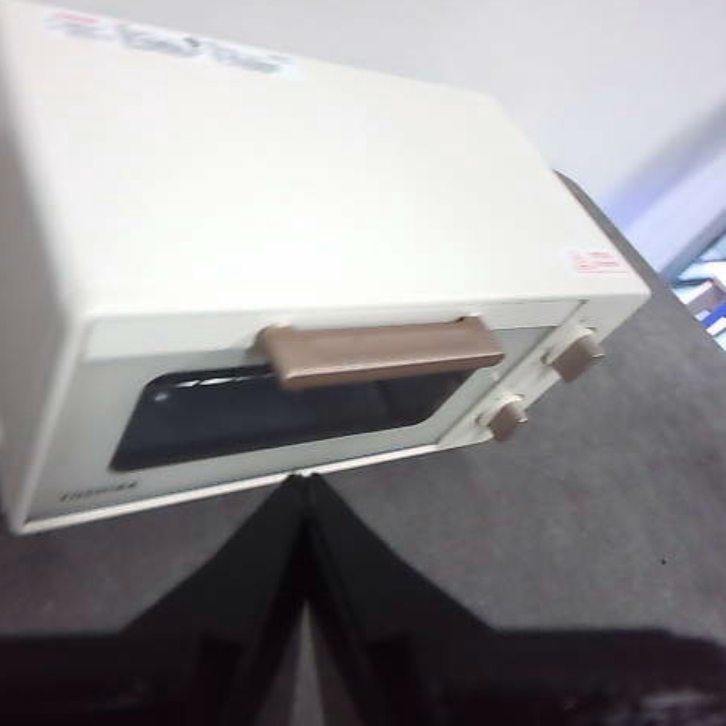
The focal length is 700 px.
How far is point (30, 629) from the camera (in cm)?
36.8
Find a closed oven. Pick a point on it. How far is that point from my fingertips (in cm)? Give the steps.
Where the fingertips would meet: pixel (309, 524), depth ≈ 12.3 cm
Closed oven: pixel (262, 214), depth ≈ 32.4 cm
Forward = object depth - fingertip depth = 32.4 - 12.3 = 20.1 cm
Right of the fingertips ≈ -2.0 cm
Down from the fingertips ≈ -9.4 cm
Total distance = √(forward² + right² + down²) = √(20.1² + (-2.0)² + (-9.4)²) = 22.3 cm
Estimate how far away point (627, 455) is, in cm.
66.7
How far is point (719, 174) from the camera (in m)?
1.345
